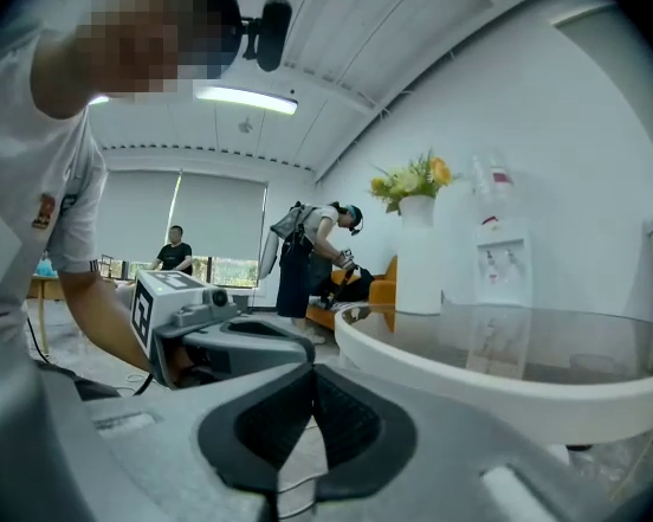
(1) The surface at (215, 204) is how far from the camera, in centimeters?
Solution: 294.8 cm.
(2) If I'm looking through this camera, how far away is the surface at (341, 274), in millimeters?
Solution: 2434 mm.
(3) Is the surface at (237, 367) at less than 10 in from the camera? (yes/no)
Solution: Yes.
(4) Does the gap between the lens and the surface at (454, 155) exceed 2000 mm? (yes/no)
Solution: No.
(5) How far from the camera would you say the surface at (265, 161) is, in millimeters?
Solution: 3257 mm.
